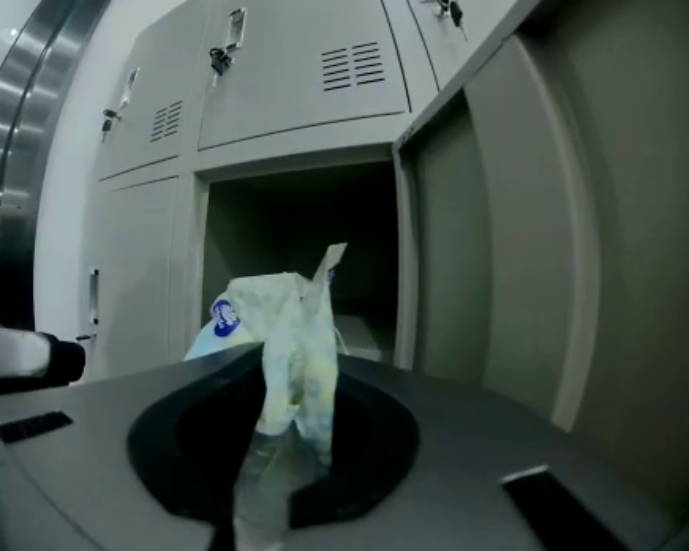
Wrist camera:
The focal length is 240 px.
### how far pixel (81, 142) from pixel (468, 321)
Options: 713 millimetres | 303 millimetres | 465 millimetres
713 millimetres

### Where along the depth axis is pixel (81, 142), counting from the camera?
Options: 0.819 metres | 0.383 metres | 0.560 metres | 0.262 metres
0.262 metres

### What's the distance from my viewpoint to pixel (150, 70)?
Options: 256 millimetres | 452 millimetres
256 millimetres

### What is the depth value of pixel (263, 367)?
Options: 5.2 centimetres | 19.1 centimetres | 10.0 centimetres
10.0 centimetres

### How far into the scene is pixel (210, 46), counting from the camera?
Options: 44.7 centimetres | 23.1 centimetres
23.1 centimetres

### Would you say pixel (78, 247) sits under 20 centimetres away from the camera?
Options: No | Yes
No

